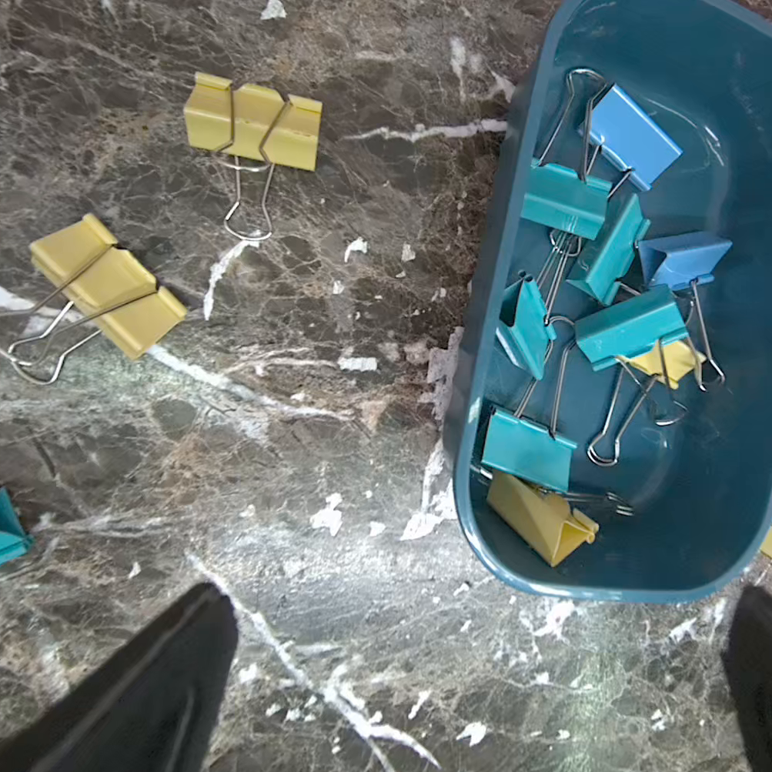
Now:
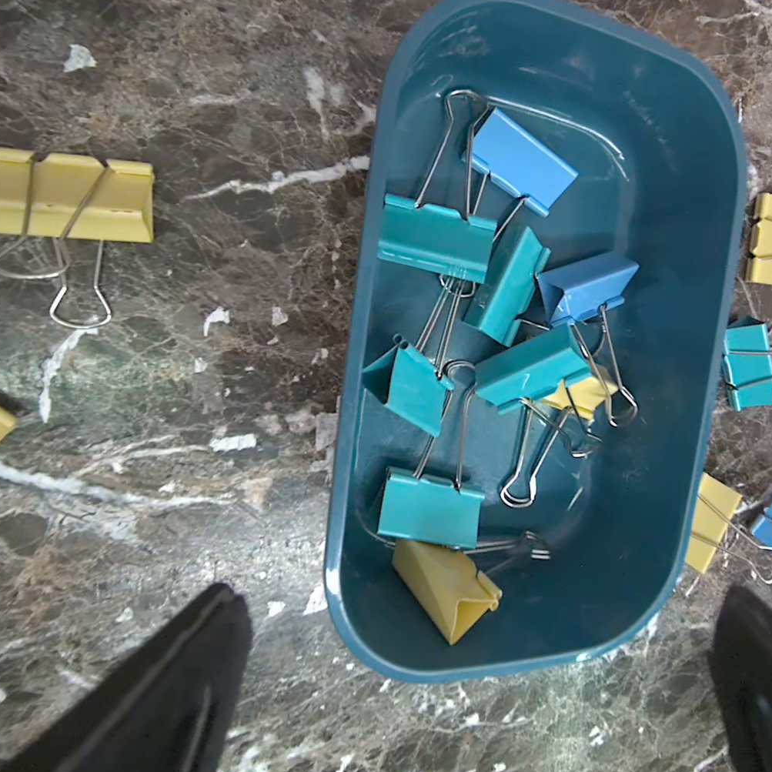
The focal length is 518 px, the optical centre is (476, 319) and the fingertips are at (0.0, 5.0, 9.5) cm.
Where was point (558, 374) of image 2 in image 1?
[655, 332]
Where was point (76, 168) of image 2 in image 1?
[263, 99]
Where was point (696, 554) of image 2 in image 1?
[771, 541]
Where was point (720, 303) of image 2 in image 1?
out of view
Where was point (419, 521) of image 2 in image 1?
[518, 458]
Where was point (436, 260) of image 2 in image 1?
[559, 210]
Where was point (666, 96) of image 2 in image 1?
out of view
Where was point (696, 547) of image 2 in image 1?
out of view
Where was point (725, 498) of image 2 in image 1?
out of view
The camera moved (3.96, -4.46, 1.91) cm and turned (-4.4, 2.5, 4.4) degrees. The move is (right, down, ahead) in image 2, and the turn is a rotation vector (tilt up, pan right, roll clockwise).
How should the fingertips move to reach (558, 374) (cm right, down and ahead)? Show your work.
Same point in image 1: (655, 332)
Lens distortion: small
With the camera's turn undone = (655, 332) rotated by (4.4, -2.5, -4.4) degrees = (629, 280)
Shift in y = 280 - 374 = -94 px
Pixels from centre = 280 - 319 = -39 px
Depth = (focal length * move down - pixels from centre * move ahead) / shift = (518 * (-4.46) - (-39) * 1.91) / (-94) = (-2310.28 - (-74.49)) / (-94) = -2235.79 / (-94) = 23.8 cm
Right of the camera = (x - centre x) * depth / focal length = (558 - 476) * 23.8 / 518 = 3.8 cm
Down from the camera = (y - centre y) * depth / focal length = (374 - 319) * 23.8 / 518 = 2.5 cm
From the fingertips = (right, down, depth) - fingertips = (3.8, 2.5, 23.8) - (0.0, 5.0, 9.5) = (3.8, -2.5, 14.3) cm
Is that point where the fingertips would close? no
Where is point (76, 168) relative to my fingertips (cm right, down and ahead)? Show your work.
Same point in image 1: (263, 99)
Lens distortion: small
With the camera's turn undone = (263, 99) rotated by (4.4, -2.5, -4.4) degrees = (209, 64)
Shift in x = 209 - 76 = 133 px
Pixels from centre = 209 - 476 = -267 px
Depth = (focal length * move right - pixels from centre * move ahead) / shift = (518 * 3.96 - (-267) * 1.91) / 133 = (2051.28 - (-509.97)) / 133 = 2561.25 / 133 = 19.3 cm
Right of the camera ≈ -14.9 cm
Down from the camera ≈ -5.3 cm
From the fingertips = (right, down, depth) - fingertips = (-14.9, -5.3, 19.3) - (0.0, 5.0, 9.5) = (-14.9, -10.3, 9.8) cm
Is that point where the fingertips would close? no
